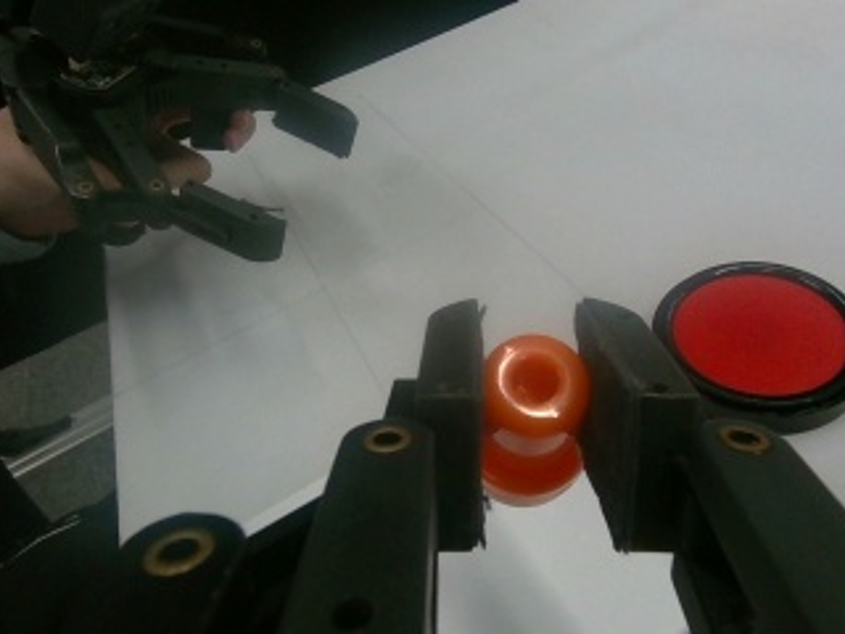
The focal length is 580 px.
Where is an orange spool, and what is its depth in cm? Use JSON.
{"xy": [537, 376], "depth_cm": 9.4}
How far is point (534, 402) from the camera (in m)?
0.092
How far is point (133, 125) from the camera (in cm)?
22.6
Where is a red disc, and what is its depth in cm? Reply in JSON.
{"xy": [759, 331], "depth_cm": 19.4}
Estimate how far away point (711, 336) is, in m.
0.197
